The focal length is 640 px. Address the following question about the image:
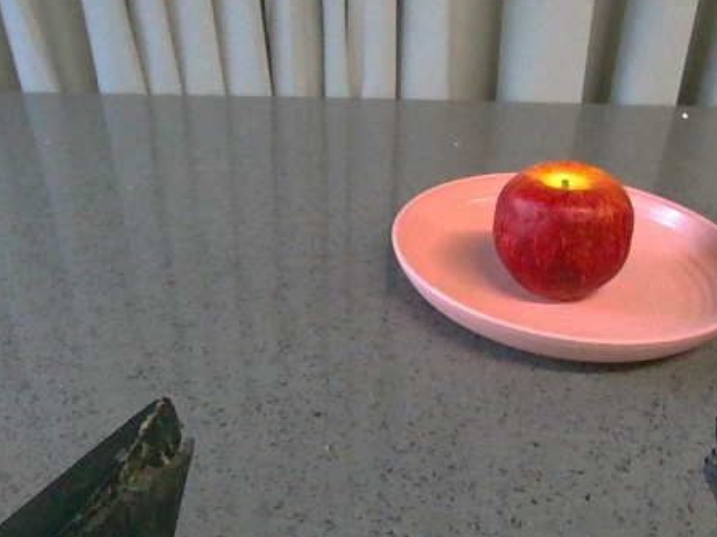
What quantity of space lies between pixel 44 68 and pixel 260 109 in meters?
0.26

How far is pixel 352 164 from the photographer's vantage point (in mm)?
547

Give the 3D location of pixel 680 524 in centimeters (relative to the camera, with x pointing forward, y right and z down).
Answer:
(22.1, 11.4, 9.1)

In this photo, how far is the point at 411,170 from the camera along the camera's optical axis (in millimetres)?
533

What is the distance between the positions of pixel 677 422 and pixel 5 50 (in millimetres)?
785

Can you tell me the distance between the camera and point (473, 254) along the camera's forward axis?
0.39 metres

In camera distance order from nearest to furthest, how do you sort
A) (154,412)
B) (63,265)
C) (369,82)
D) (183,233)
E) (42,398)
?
(154,412), (42,398), (63,265), (183,233), (369,82)

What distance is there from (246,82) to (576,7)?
1.196 feet

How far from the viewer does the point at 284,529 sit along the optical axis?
0.22 meters

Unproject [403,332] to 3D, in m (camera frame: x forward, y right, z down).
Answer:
(0.324, 0.023, 0.033)

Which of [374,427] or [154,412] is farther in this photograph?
[374,427]

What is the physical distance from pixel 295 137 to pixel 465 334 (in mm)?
342

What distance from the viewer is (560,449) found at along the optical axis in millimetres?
253

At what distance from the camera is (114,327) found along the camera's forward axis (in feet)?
1.08

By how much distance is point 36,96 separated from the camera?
2.379 ft

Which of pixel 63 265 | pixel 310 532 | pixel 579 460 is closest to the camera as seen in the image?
pixel 310 532

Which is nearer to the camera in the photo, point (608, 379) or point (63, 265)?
point (608, 379)

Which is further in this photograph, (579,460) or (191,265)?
(191,265)

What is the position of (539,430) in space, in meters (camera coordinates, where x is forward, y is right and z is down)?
(0.263, 0.075, 0.067)

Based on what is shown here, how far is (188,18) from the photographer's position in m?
0.69

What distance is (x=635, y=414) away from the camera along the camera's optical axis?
27.1cm

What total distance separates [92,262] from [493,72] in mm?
512

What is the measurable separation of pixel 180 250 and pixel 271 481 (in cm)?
20.4
